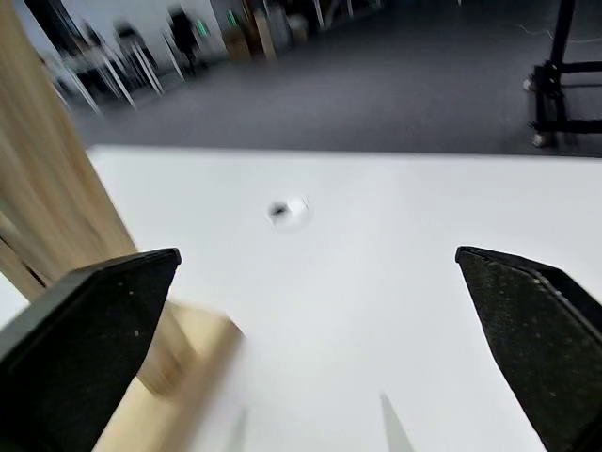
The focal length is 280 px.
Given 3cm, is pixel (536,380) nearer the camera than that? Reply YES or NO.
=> NO.
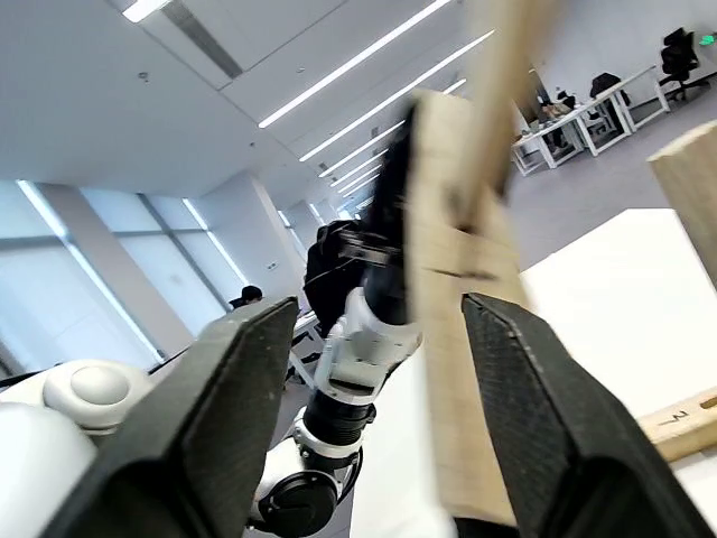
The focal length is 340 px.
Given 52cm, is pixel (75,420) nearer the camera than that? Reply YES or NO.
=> YES.
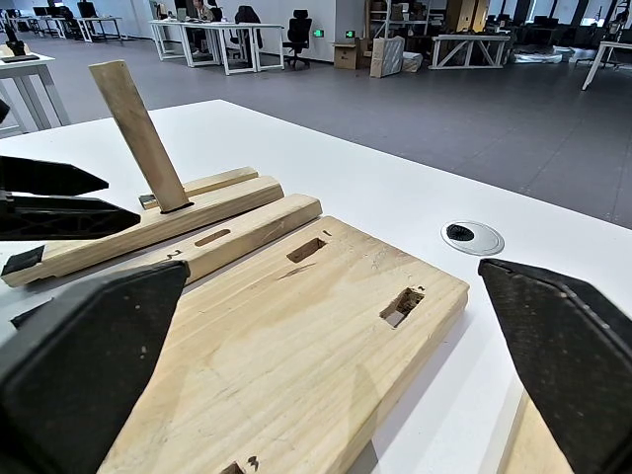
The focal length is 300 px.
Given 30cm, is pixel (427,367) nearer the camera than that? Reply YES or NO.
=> YES.
